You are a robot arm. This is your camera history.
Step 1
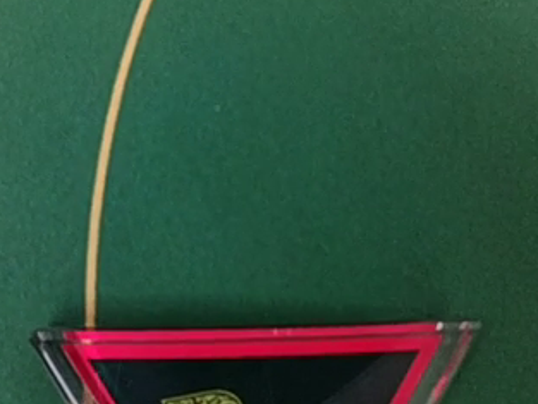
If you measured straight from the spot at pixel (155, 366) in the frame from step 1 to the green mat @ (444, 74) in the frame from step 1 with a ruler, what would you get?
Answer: 7.0 centimetres
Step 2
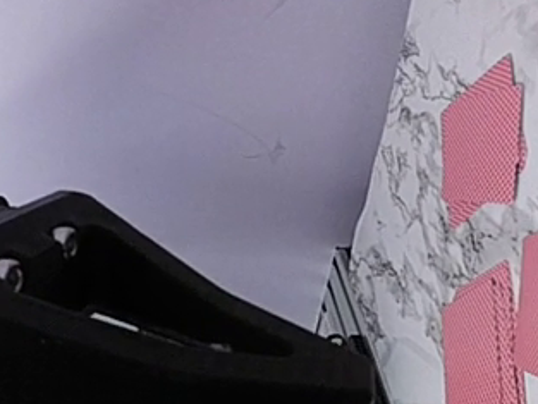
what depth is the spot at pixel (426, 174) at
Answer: 40.6 centimetres
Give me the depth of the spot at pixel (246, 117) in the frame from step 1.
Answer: 9.7 centimetres
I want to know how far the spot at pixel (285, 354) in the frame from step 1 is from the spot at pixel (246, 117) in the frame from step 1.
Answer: 3.9 centimetres
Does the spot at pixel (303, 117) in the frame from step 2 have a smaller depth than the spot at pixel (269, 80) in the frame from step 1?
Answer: no
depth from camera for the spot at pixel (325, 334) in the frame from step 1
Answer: 9.2 centimetres
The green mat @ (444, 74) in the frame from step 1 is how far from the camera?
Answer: 10.1 centimetres
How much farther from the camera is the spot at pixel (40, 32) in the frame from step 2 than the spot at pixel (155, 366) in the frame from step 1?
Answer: 38.2 centimetres
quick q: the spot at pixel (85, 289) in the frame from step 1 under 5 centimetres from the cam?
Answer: no
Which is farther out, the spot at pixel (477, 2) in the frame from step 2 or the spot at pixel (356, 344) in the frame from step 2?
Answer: the spot at pixel (356, 344) in the frame from step 2
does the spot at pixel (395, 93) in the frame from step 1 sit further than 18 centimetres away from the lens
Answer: no
